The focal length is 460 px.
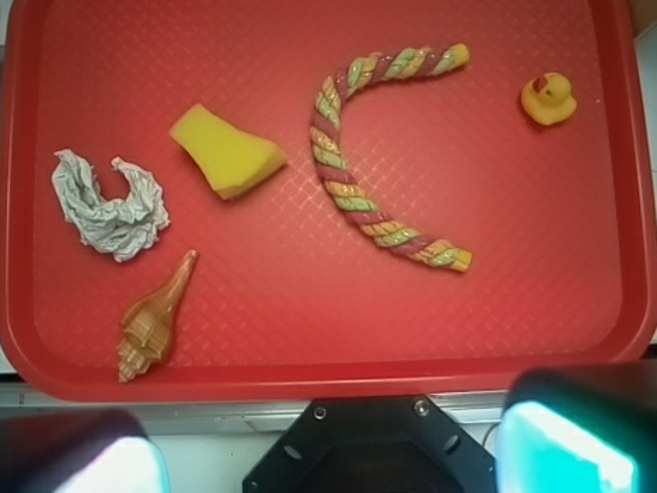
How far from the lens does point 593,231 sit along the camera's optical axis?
29.6 cm

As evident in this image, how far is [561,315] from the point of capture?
0.289m

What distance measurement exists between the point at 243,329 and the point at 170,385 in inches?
2.12

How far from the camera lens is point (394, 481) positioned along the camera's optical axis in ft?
0.664

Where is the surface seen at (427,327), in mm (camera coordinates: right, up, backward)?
(62, -50, -287)

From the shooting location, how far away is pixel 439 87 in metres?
0.307

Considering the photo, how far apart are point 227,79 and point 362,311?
175mm

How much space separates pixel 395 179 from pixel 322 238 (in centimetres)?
6.0

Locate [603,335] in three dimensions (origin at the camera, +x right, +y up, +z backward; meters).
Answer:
(0.178, -0.057, -0.288)

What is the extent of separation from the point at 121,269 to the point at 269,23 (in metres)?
0.188

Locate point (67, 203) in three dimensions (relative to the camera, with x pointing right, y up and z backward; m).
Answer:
(-0.152, 0.025, -0.269)

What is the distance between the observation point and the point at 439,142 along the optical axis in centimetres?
30.2

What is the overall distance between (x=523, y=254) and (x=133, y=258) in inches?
9.75

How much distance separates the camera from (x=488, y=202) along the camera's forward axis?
298 mm

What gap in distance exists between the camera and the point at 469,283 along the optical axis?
0.953ft

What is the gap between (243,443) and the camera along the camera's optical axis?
27.8 centimetres

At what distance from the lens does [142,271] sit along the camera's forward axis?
11.40 inches

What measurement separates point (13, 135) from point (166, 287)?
139 millimetres
